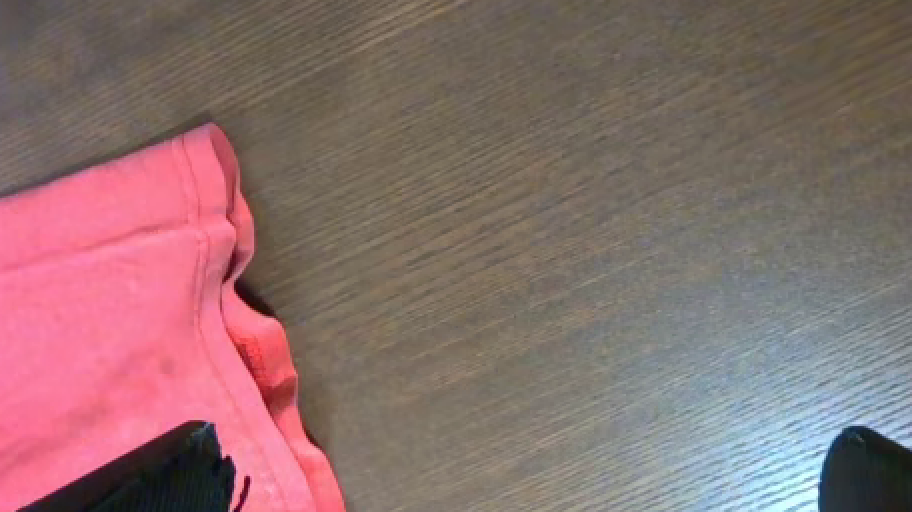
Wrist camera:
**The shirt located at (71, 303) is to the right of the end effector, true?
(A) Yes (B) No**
B

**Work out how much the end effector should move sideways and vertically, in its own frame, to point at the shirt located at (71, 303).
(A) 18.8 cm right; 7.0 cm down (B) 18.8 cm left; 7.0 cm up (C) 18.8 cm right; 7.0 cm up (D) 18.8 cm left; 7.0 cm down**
D

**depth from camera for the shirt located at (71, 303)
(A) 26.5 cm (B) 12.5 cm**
A

